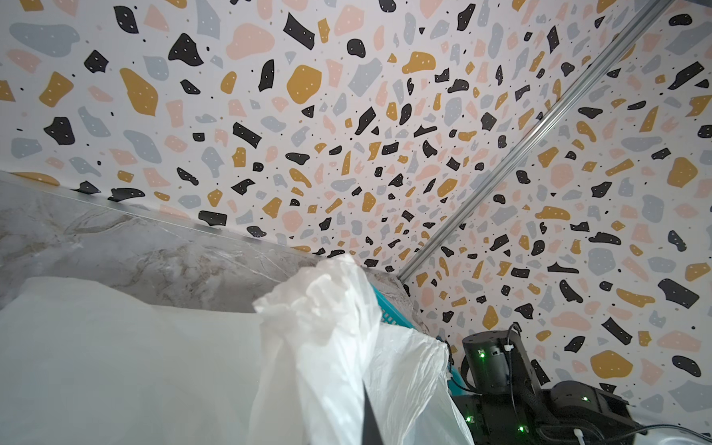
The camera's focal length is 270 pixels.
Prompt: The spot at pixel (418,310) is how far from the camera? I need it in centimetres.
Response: 93.0 cm

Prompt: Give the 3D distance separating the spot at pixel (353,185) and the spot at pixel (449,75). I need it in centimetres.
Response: 30.2 cm

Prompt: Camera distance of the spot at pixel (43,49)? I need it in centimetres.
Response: 34.8 cm

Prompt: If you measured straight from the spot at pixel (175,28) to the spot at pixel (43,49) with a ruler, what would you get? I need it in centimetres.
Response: 15.8 cm

